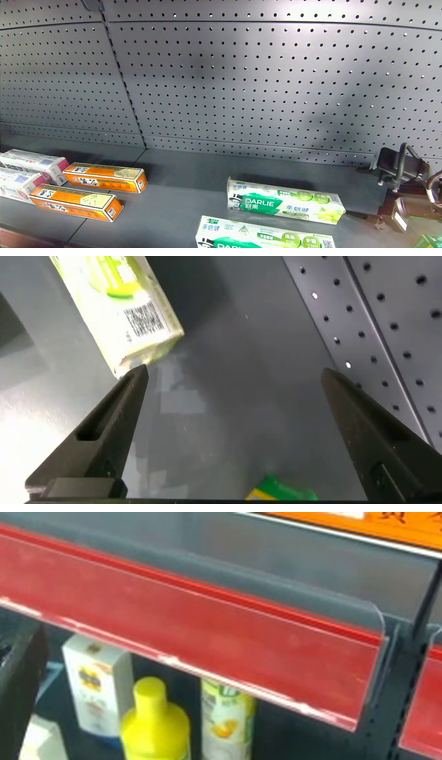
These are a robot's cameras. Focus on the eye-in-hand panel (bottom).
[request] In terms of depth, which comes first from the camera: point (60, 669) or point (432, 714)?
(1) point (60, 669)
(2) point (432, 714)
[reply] 2
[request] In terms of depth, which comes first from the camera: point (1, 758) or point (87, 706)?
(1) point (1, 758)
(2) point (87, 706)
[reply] 1
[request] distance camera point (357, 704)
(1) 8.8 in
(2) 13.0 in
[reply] 1
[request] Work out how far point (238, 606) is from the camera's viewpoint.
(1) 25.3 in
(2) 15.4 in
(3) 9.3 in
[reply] 3
